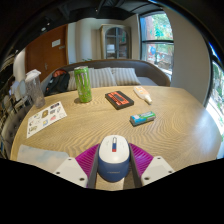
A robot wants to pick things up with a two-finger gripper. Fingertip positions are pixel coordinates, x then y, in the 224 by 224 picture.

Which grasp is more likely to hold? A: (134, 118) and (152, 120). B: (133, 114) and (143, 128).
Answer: B

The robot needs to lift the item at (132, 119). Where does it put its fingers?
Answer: [[135, 114], [154, 124]]

